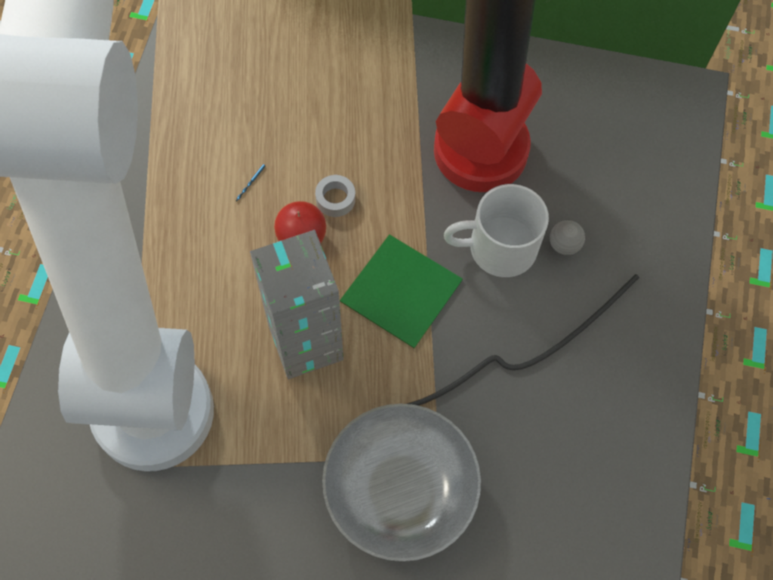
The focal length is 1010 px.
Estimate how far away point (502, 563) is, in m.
1.103
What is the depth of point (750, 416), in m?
2.066
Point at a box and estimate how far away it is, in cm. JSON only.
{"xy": [300, 303], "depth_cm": 99.6}
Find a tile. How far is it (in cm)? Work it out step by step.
Location: (401, 291)
Endpoints: (365, 267), (438, 313)
Size in the image = √((438 - 365)² + (313 - 267)²) = 86 px
Actual size ≈ 10.7 cm
Depth = focal length × actual size / size in the image = 1010 × 10.7 / 86 = 125.7 cm
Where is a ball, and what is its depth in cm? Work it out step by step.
Location: (567, 237)
Endpoints: (549, 237), (584, 237)
Size in the image = 584 - 549 = 35 px
Actual size ≈ 4.2 cm
Depth = focal length × actual size / size in the image = 1010 × 4.2 / 35 = 121.2 cm
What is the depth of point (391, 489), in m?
1.128
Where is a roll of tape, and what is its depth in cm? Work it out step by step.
Location: (335, 184)
Endpoints: (335, 175), (335, 216)
Size in the image = 216 - 175 = 41 px
Actual size ≈ 5.4 cm
Depth = focal length × actual size / size in the image = 1010 × 5.4 / 41 = 133.0 cm
